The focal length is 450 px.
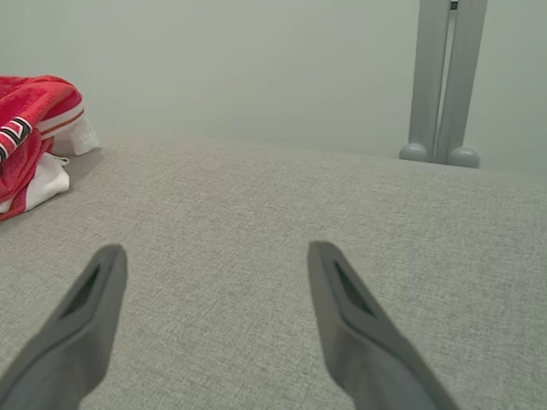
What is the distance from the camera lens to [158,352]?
0.22 m

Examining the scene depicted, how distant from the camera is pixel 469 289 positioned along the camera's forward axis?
0.821ft

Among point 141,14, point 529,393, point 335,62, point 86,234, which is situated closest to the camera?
point 529,393

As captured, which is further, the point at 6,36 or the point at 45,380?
the point at 6,36

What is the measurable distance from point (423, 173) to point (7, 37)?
3.150 feet

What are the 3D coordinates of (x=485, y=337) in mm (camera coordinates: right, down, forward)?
(96, 61, 222)

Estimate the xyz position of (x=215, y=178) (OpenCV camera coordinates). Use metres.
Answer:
(-0.049, -0.022, 0.384)

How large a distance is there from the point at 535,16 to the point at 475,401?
0.53m

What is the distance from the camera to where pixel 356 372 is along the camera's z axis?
0.08 m

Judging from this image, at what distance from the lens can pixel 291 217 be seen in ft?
1.05

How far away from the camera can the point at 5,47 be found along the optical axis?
0.95 meters

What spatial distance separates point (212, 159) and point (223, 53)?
38.5cm

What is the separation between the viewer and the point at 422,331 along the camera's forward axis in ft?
0.74

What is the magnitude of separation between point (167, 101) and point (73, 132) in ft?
1.45

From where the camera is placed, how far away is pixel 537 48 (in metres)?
0.59

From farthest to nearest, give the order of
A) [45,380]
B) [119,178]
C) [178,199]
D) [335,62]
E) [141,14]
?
1. [141,14]
2. [335,62]
3. [119,178]
4. [178,199]
5. [45,380]

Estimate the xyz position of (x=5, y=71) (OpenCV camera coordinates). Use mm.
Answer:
(-630, -319, 992)

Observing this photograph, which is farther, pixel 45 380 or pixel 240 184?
pixel 240 184

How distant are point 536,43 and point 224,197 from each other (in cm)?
45.4

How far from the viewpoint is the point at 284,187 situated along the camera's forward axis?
361 millimetres

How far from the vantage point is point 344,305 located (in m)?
0.09

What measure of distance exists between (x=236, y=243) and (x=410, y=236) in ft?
0.35

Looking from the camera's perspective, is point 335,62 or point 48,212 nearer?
point 48,212
